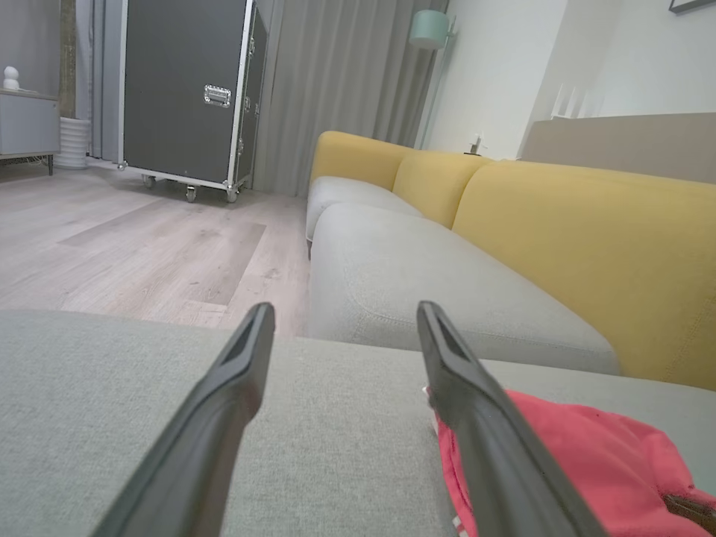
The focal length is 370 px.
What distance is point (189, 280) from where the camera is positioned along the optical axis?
129.9 centimetres

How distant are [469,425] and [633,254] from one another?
0.891 m

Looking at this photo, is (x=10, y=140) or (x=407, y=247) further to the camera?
(x=10, y=140)

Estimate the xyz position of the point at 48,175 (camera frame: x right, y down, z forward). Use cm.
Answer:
(-198.3, -60.0, 222.0)

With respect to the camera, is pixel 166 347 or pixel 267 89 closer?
pixel 166 347

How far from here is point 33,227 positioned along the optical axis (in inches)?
55.67

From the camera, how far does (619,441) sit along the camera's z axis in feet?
0.833

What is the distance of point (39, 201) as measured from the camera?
1.746 metres

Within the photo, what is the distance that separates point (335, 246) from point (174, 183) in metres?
2.327

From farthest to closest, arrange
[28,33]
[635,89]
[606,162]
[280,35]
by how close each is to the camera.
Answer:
[280,35] → [28,33] → [635,89] → [606,162]

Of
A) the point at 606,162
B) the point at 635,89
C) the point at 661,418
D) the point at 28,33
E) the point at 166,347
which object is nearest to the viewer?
the point at 166,347

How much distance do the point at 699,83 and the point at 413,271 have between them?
135.0cm

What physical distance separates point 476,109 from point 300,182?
174.6 centimetres

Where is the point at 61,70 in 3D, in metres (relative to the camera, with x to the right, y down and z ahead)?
(-2.046, -1.374, 2.398)

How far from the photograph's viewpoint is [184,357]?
0.315 m

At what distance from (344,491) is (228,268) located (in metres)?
1.391

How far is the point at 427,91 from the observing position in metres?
3.440

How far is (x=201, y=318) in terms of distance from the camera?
1070 mm

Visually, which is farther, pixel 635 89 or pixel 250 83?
pixel 250 83

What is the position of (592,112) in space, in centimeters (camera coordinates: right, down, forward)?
(109.4, -73.0, 174.1)

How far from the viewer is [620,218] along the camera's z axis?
823 millimetres

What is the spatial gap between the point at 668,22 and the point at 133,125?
2711 mm

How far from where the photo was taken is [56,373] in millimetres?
258
